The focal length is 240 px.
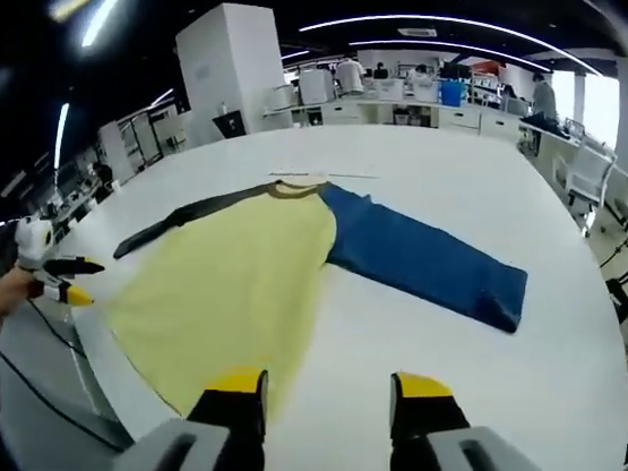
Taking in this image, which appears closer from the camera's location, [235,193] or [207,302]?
[207,302]

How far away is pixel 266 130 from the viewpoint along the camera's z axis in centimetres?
288.6

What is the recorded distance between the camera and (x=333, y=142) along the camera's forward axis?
772 millimetres

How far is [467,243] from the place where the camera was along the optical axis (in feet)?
0.90

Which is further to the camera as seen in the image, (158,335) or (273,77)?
(273,77)

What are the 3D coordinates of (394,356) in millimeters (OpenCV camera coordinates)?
(70, 103, 179)

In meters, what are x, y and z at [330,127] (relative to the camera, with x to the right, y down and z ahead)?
(0.072, -0.494, 1.005)

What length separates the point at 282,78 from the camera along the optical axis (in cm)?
292.4

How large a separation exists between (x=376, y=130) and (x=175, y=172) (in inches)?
35.62

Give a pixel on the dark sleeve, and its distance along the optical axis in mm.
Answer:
(175, 221), 477 mm

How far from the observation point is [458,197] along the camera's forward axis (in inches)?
14.67

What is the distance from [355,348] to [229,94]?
3.14 m

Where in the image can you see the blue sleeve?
(426, 263)

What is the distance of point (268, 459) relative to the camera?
11.9cm

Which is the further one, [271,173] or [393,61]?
[393,61]

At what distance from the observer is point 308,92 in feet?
7.29

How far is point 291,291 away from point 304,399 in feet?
0.40

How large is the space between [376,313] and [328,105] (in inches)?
95.78

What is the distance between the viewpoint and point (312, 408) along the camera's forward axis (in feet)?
0.50
